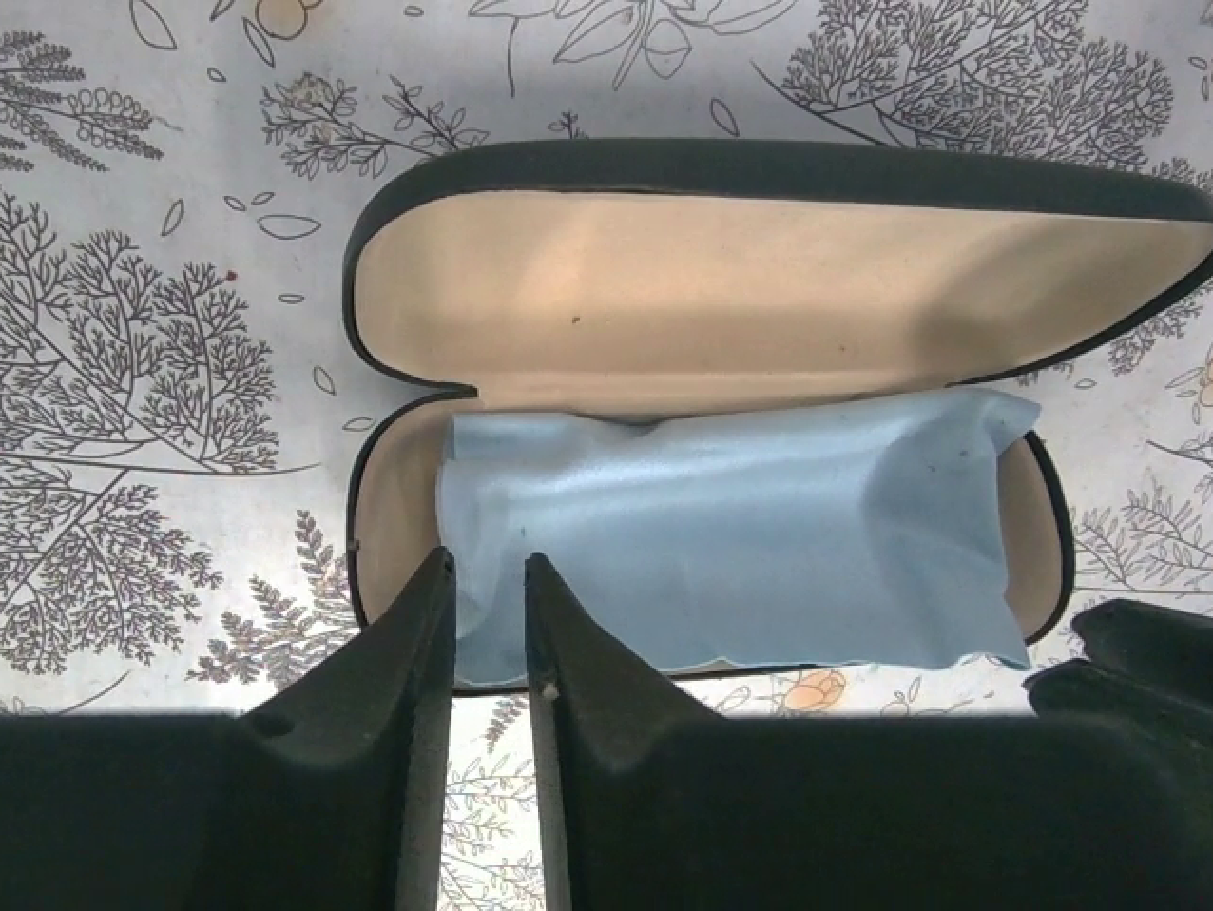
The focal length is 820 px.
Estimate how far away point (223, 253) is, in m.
0.155
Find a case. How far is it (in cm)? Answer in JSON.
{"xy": [603, 278], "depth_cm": 16.0}
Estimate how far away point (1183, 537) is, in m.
0.237
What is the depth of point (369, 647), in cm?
9.8
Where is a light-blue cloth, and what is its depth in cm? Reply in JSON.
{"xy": [776, 539], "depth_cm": 18.1}
